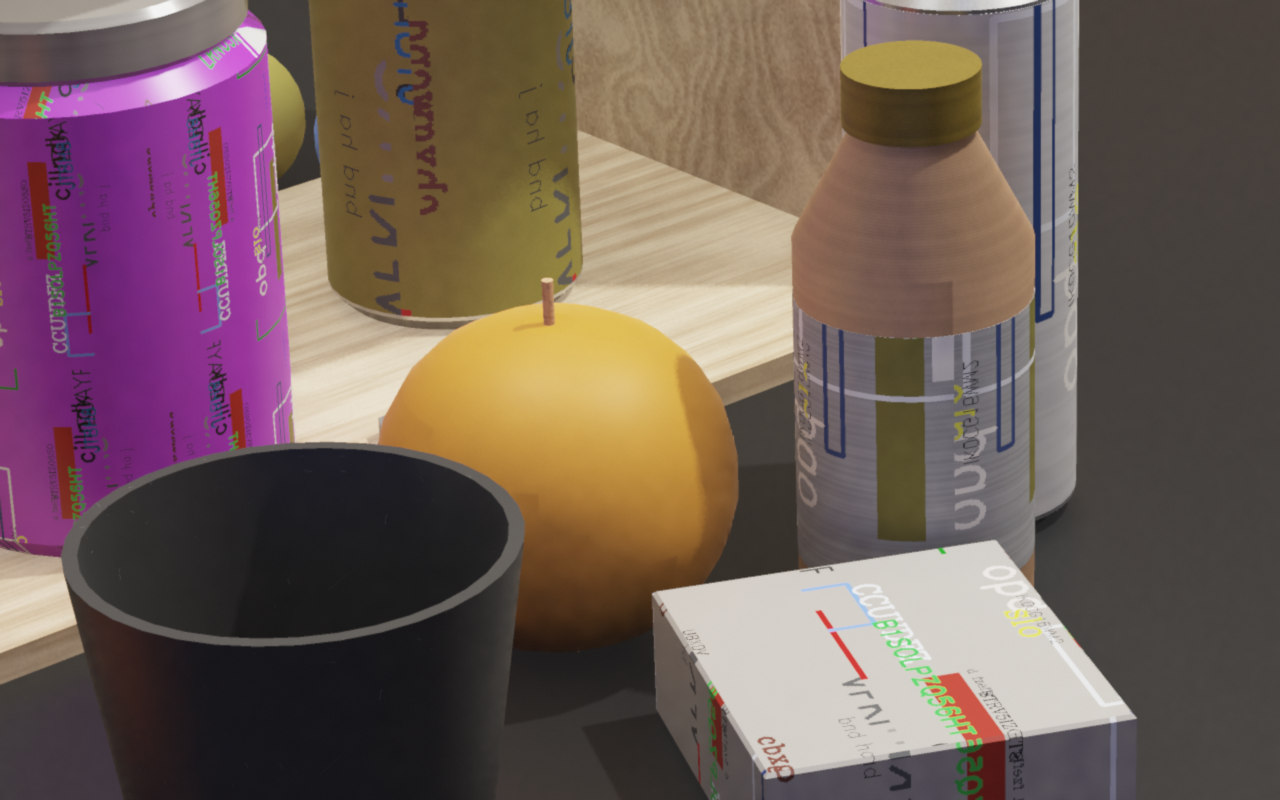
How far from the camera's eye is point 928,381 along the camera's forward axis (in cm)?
93.7

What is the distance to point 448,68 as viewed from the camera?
108.7 centimetres

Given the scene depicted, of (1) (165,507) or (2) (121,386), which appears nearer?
(1) (165,507)

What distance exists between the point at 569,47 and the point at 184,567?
0.289m

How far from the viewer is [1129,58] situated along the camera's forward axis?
1.306 m

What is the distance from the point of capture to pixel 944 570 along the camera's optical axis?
938mm

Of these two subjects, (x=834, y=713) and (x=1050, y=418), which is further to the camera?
(x=1050, y=418)

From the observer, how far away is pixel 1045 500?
1.016 metres

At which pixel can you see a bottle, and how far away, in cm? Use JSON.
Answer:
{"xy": [913, 324], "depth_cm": 93.2}

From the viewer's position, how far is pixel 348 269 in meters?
1.122

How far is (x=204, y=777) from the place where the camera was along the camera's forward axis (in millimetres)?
805

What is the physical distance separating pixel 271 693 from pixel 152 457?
0.211 metres

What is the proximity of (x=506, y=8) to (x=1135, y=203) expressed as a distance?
8.19 inches

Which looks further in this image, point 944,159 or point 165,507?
point 944,159

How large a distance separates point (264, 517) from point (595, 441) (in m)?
0.094

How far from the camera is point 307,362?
1.104 meters

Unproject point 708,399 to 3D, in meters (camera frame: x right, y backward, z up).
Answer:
(0.015, -0.956, 0.000)

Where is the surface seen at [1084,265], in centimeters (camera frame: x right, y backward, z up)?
(11.7, -116.3, 3.5)
